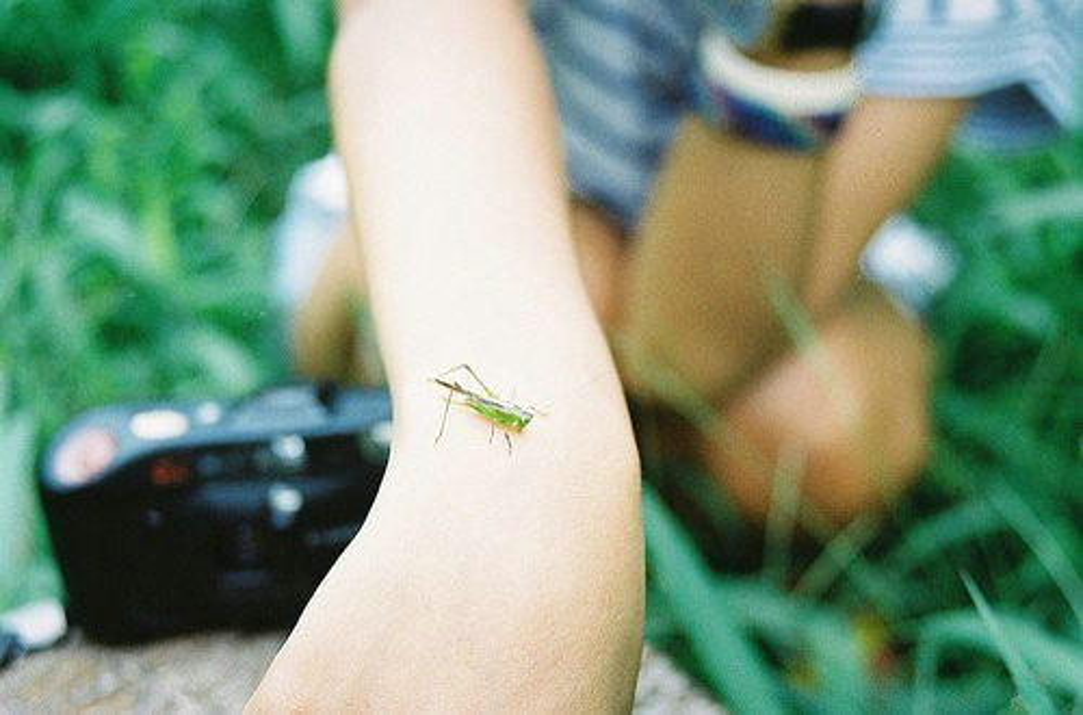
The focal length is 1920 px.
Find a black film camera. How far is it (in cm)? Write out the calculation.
Location: (209, 505)
Opposite edges: (57, 557), (386, 449)
Size in the image = sqrt((386 - 57)**2 + (557 - 449)**2) = 346 px
True size ~ 9.8 cm
Depth = focal length * true size / size in the image = 1920 * 9.8 / 346 = 54.4 cm
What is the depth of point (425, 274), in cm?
48.8
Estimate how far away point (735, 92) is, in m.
0.600
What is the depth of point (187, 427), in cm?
53.8
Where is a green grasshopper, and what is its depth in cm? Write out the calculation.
Location: (484, 404)
Opposite edges: (434, 380), (529, 423)
Size in the image = sqrt((529 - 434)**2 + (423 - 380)**2) = 104 px
True size ~ 2.5 cm
Depth = focal length * true size / size in the image = 1920 * 2.5 / 104 = 46.2 cm
